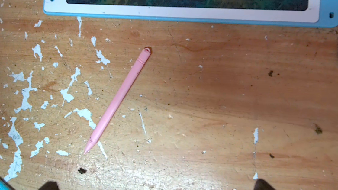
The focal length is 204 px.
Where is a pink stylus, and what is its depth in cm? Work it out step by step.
Location: (117, 101)
Edge pixels: (85, 153), (149, 47)
Size in the image = sqrt((149 - 85)**2 + (153 - 47)**2) = 124 px
Physical size ~ 12.1 cm
Depth = focal length * physical size / size in the image = 204 * 12.1 / 124 = 19.9 cm
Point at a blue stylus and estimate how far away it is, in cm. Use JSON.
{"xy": [7, 189], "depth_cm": 23.0}
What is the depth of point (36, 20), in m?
0.233
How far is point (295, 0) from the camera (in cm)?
17.5
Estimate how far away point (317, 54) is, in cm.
17.2
